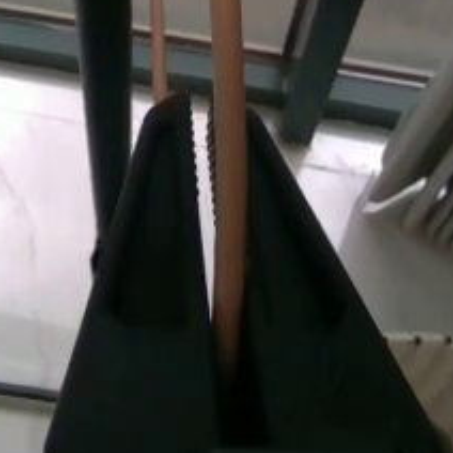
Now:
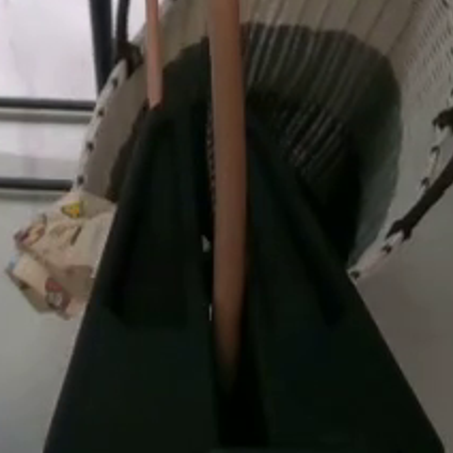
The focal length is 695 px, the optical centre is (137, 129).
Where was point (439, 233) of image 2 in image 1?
out of view
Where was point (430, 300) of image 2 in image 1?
out of view
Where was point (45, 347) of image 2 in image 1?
out of view
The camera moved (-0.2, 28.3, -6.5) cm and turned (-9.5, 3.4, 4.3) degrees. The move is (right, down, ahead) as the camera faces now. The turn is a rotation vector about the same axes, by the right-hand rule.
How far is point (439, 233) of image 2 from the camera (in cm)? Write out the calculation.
Match in image 1: out of view, so can't triangulate
Depth ~ 113.3 cm
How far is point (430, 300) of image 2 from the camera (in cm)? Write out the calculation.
Match in image 1: out of view, so can't triangulate
Depth ~ 109.5 cm
